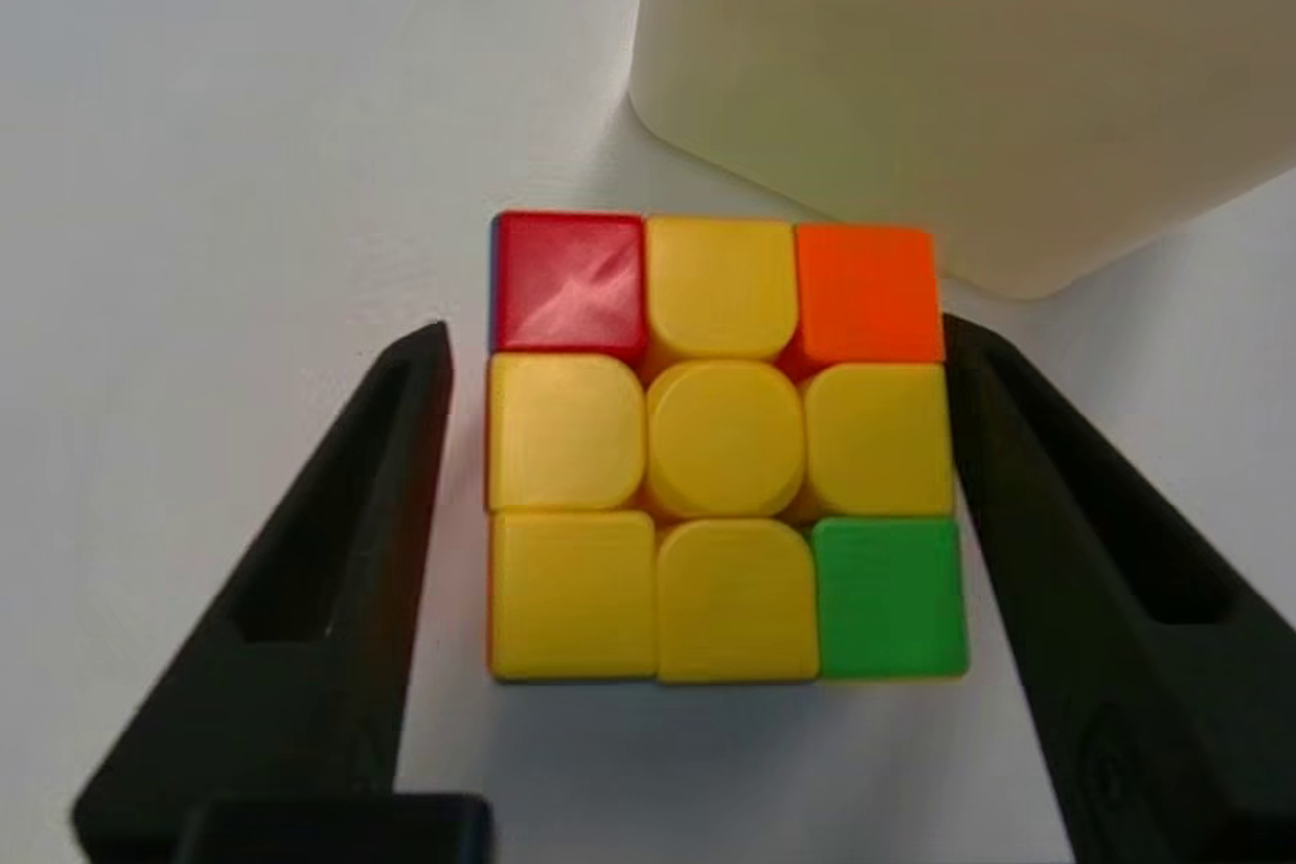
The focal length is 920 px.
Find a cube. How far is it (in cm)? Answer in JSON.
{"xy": [884, 559], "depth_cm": 10.2}
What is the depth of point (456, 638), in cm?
15.2
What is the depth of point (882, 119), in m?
0.137
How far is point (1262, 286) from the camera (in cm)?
18.2
